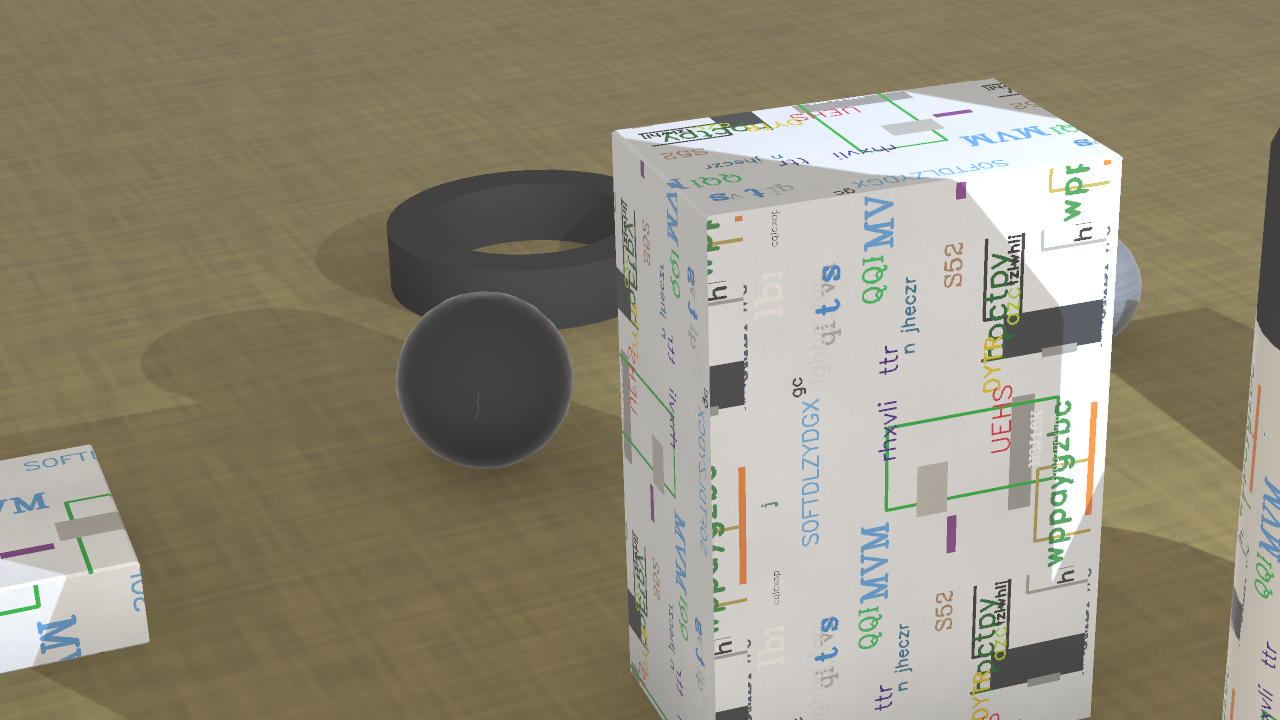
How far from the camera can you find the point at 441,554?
0.72 metres

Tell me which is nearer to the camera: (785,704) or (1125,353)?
(785,704)

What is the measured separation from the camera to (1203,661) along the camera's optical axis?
0.66 m

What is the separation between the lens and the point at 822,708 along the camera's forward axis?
1.967ft

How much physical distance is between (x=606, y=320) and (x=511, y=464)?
0.420ft

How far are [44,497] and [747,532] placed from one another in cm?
24.2

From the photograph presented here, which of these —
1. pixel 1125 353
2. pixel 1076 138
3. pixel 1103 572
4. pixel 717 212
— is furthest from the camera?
pixel 1125 353

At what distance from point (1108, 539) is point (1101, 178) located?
183 millimetres

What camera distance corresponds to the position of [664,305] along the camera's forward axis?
0.57 m

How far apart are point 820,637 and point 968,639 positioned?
0.137 ft

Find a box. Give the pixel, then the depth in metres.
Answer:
(865, 406), 0.569 metres

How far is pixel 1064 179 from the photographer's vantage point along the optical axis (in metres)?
0.56

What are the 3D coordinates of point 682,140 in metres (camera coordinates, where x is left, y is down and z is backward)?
(-0.010, -0.054, -0.584)

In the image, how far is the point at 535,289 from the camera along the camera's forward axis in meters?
0.87

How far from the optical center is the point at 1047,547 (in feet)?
1.98

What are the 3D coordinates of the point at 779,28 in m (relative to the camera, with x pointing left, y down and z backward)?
(-0.071, -0.169, -1.219)

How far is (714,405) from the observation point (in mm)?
555

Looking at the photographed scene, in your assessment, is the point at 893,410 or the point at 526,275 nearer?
the point at 893,410
